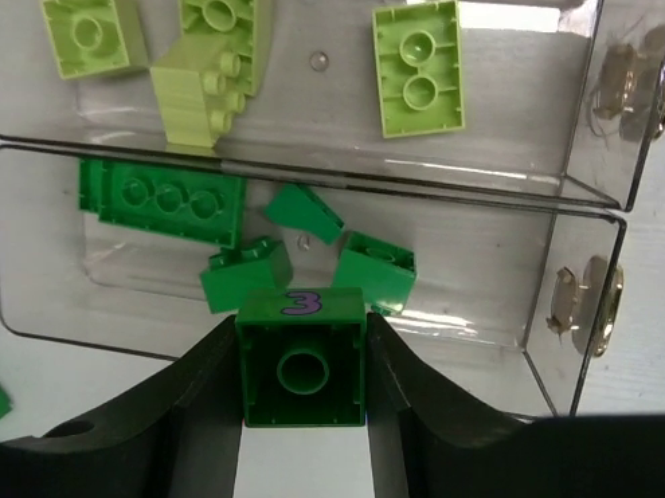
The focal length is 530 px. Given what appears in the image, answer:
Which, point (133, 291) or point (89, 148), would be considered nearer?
point (89, 148)

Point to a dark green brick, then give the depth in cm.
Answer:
[302,363], 13.4 cm

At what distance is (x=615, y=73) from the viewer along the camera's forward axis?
7.22 inches

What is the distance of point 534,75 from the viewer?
21.8 cm

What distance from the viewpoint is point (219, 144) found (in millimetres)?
240

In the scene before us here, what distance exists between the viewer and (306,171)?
18.2cm

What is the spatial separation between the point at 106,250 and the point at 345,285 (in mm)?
128

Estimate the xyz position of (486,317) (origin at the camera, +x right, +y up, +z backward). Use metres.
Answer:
(0.072, -0.032, -0.248)

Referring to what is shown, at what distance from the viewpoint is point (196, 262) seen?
25.9 cm

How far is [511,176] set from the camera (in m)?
0.230

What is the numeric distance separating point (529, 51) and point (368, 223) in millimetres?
97

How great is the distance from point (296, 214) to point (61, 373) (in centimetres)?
16.8

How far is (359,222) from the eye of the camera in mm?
243

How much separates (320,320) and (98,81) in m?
0.182

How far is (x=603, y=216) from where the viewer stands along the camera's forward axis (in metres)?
0.173

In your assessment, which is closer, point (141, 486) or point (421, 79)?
point (141, 486)

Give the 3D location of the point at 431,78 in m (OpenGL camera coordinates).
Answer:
(0.037, 0.064, -0.201)
